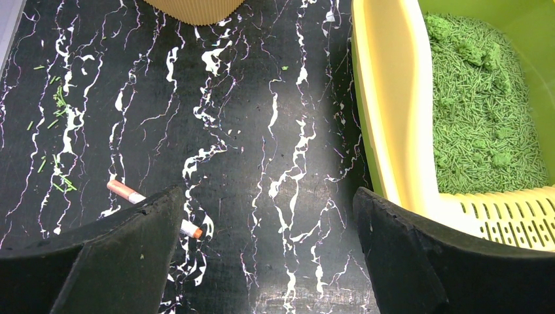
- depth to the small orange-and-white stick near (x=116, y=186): 0.33 m
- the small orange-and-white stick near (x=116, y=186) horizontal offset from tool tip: left 0.18 m
